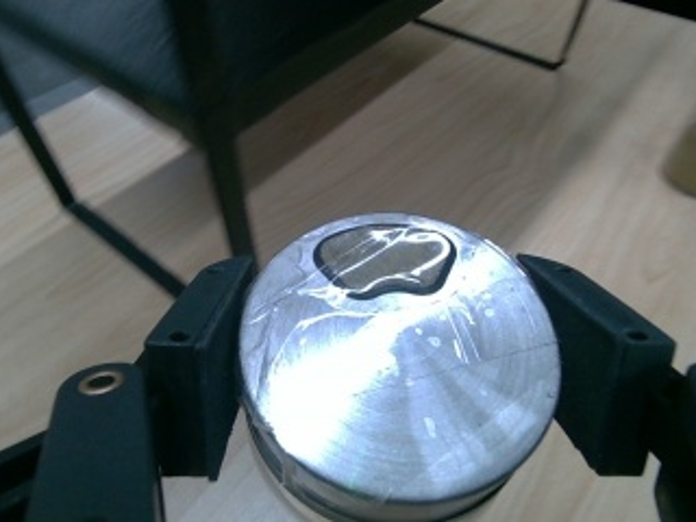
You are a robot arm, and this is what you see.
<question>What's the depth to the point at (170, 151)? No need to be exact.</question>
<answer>About 54 centimetres.</answer>
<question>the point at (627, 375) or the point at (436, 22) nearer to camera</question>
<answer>The point at (627, 375).</answer>
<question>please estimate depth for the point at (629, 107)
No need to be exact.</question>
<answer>About 61 centimetres.</answer>
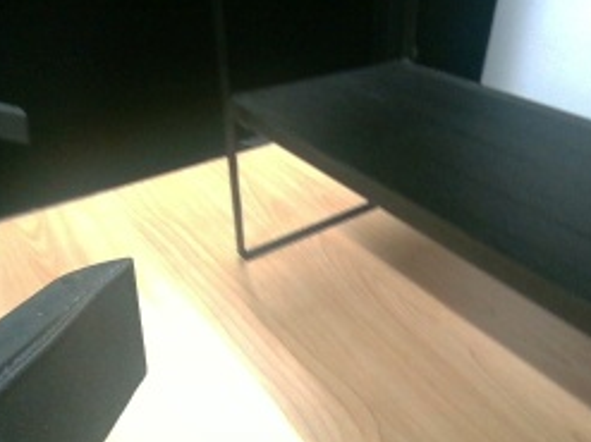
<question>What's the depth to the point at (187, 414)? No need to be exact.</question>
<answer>About 44 centimetres.</answer>
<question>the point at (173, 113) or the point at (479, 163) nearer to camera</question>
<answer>The point at (479, 163).</answer>
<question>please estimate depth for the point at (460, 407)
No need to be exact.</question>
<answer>About 42 centimetres.</answer>
